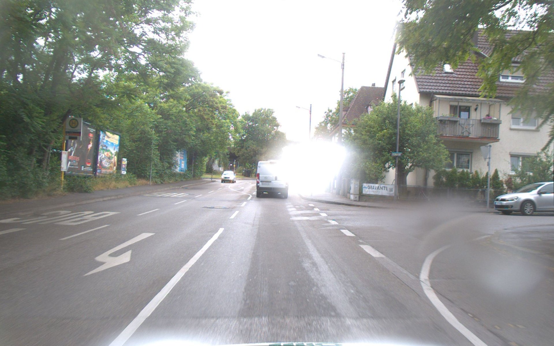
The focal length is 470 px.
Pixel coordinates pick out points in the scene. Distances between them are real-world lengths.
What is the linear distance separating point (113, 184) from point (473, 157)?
21.8m

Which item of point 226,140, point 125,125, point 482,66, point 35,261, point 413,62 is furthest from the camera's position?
point 226,140

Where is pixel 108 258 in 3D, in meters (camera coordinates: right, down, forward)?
(-3.04, 1.49, 8.21)

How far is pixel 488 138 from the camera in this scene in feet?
88.8

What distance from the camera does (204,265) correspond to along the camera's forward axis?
784 cm

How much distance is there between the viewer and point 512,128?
93.0 feet

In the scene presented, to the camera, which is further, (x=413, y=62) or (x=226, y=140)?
(x=226, y=140)

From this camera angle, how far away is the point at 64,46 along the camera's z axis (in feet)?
40.1

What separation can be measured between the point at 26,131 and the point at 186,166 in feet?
116

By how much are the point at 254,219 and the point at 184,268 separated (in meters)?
8.49

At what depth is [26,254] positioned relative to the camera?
8288 millimetres

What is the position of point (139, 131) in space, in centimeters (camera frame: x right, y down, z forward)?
(-995, -258, 3259)

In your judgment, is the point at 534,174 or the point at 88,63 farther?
the point at 534,174

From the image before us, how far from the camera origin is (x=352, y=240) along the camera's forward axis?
36.9ft

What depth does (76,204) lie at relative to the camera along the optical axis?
18.6m

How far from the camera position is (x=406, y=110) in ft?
84.6

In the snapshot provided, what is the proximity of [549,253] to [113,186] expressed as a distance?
24.5 m

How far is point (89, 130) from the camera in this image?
25070 millimetres

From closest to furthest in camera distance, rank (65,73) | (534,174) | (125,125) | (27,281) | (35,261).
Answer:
(27,281)
(35,261)
(65,73)
(534,174)
(125,125)

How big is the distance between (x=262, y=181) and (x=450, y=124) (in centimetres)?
1152

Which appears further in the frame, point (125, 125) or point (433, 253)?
point (125, 125)

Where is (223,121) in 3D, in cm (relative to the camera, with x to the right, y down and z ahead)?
(-665, -530, 5332)

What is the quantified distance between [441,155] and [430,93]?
374 centimetres
